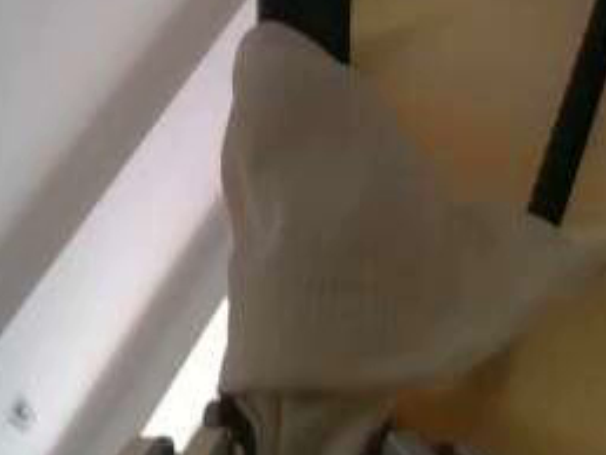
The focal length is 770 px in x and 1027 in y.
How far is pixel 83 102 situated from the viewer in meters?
2.571

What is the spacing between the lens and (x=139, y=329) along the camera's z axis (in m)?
3.450

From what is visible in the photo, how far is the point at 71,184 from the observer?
2.667m

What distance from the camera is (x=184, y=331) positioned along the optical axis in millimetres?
3589

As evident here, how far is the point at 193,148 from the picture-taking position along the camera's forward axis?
3281 millimetres

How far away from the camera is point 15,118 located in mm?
2278

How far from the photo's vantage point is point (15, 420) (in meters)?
2.767

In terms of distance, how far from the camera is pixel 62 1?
2.280m
